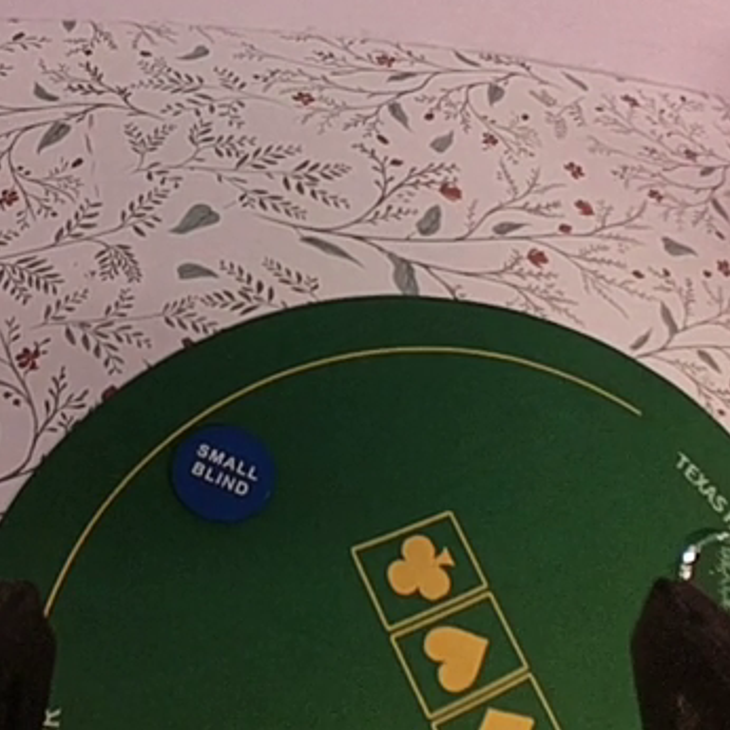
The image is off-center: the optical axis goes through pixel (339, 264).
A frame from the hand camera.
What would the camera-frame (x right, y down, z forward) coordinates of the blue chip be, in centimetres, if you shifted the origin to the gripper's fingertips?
-5.6, 4.2, 23.4
